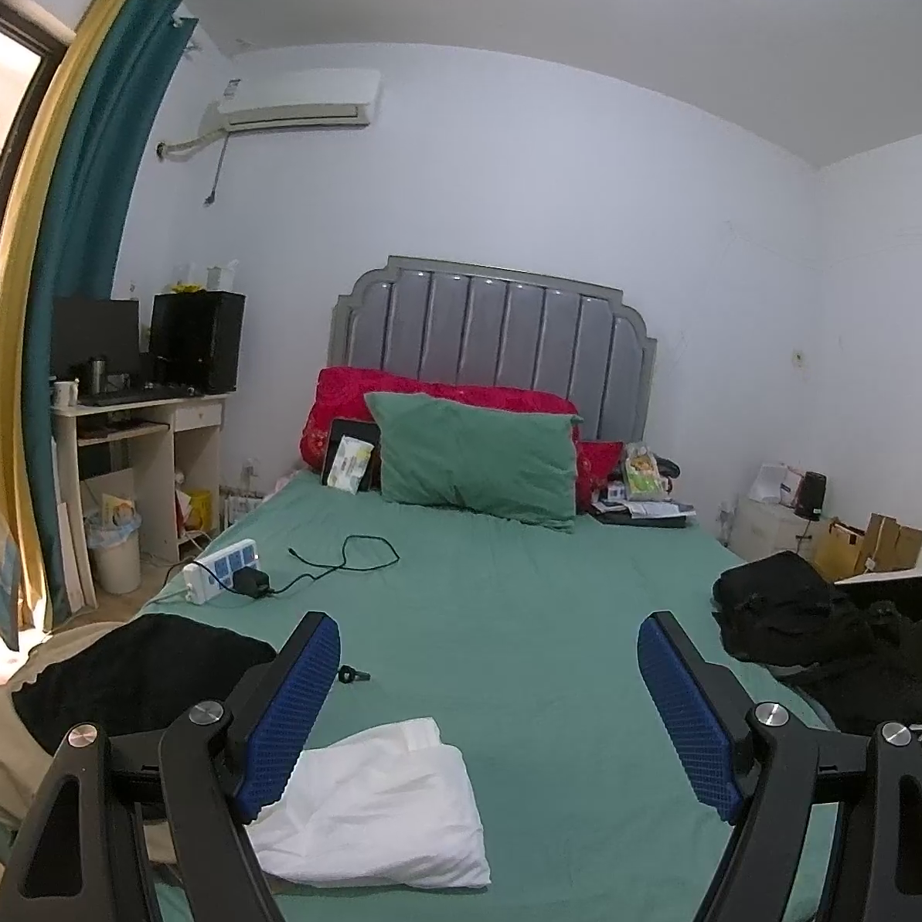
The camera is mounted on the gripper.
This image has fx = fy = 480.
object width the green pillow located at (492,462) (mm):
320
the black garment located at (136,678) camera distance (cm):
40.5
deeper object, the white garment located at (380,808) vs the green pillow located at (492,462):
green pillow
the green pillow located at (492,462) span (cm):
63.0
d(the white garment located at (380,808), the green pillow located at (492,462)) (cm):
115.6
